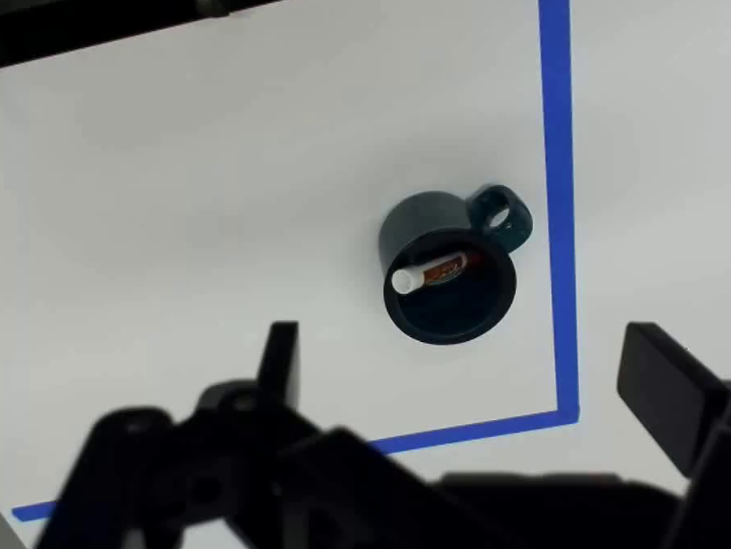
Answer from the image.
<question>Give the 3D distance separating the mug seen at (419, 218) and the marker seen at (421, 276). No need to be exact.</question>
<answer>50 millimeters</answer>
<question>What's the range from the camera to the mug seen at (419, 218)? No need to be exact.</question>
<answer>469 millimeters</answer>
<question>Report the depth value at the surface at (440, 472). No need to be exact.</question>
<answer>692 millimeters</answer>
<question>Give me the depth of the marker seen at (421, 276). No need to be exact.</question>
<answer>449 millimeters</answer>
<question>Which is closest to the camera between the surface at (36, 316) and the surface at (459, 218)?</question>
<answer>the surface at (459, 218)</answer>
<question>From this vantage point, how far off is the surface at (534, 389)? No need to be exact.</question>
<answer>644 millimeters</answer>
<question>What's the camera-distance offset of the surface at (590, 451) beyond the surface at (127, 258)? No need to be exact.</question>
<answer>163 millimeters</answer>
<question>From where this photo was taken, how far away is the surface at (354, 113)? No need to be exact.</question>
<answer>488 millimeters</answer>
